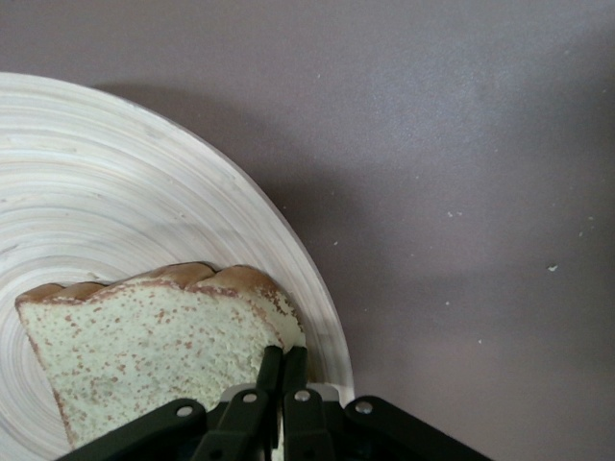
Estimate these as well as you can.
Q1. Find the distance between pixel (111, 47) and the camera. Tell me briefly.
A1. The distance between the lens and pixel (111, 47) is 0.183 metres.

Q2. At what distance from the camera does the bread located at (145, 347) appear? Tell me briefly.
A2. The distance between the lens and the bread located at (145, 347) is 0.175 metres.

Q3. If I drew a straight line from pixel (475, 157) to the bread located at (145, 347), how long would it be? Tell me briefly.
A3. The direct distance between pixel (475, 157) and the bread located at (145, 347) works out to 0.181 metres.

